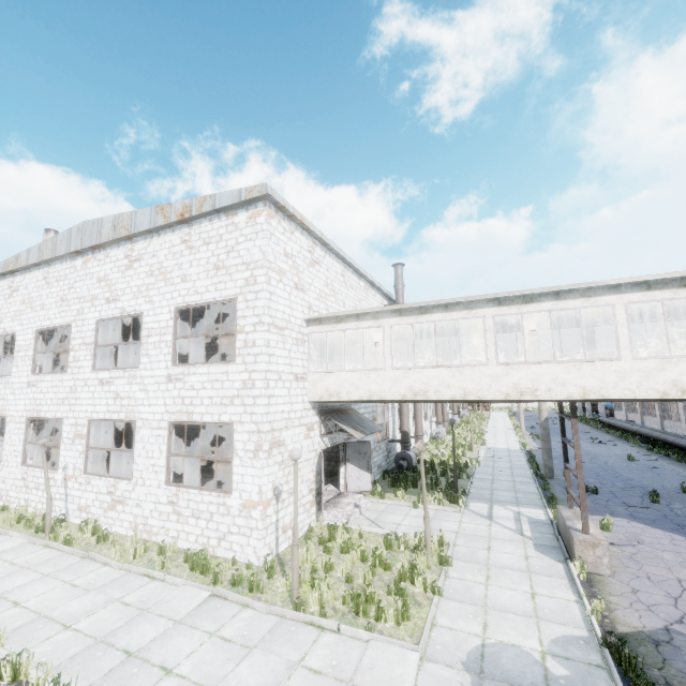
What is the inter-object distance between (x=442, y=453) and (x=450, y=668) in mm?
19195

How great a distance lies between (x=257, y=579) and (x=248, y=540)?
1160mm

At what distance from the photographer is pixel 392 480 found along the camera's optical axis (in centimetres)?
1709

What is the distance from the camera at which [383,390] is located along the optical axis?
452 inches

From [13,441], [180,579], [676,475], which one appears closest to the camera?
[180,579]

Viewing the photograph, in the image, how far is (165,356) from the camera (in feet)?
39.9

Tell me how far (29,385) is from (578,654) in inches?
829

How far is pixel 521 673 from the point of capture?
586cm

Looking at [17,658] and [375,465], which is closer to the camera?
[17,658]

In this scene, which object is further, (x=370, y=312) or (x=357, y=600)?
(x=370, y=312)

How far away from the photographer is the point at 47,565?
9883mm

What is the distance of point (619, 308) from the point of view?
9.11 m

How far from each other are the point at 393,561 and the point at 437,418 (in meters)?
24.6

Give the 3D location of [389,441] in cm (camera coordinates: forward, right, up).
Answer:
(2120, 288, -606)

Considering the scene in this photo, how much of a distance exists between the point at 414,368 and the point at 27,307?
1841cm

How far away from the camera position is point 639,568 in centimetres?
916

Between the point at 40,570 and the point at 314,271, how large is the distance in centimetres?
1252

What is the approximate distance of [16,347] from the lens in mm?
16391

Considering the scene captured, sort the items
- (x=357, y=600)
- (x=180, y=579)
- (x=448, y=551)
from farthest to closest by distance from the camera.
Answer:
1. (x=448, y=551)
2. (x=180, y=579)
3. (x=357, y=600)

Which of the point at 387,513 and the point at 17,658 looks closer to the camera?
the point at 17,658

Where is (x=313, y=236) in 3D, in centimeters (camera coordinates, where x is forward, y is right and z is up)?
(1380, -119, 429)

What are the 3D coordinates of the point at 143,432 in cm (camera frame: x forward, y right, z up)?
(1218, -710, -318)

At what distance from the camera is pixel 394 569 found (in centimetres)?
932
